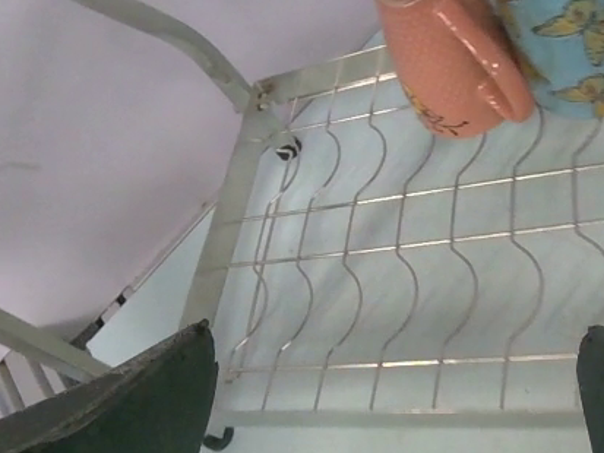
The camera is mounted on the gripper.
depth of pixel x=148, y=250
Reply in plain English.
The depth of pixel x=148, y=250 is 68.2 centimeters.

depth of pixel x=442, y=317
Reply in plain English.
The depth of pixel x=442, y=317 is 40.0 centimeters.

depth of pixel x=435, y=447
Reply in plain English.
The depth of pixel x=435, y=447 is 36.5 centimeters.

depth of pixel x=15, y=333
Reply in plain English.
The depth of pixel x=15, y=333 is 33.5 centimeters.

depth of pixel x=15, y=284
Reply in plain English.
The depth of pixel x=15, y=284 is 62.6 centimeters.

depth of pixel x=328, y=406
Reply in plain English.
The depth of pixel x=328, y=406 is 41.9 centimeters.

